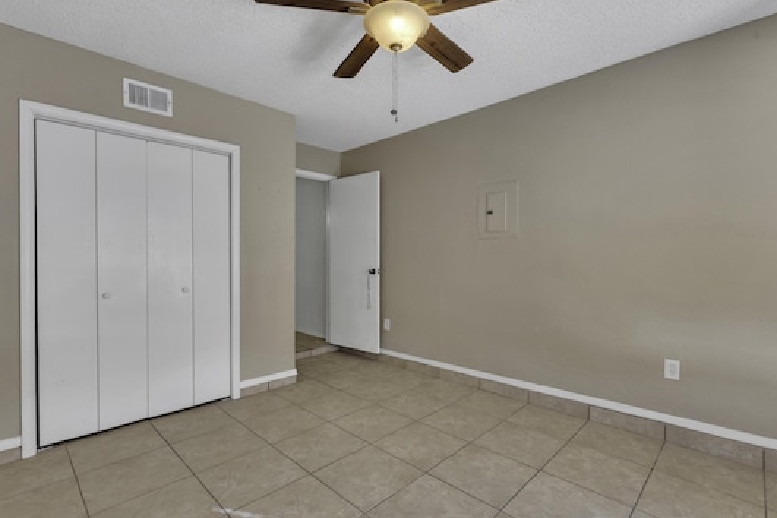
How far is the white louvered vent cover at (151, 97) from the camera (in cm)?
255.9
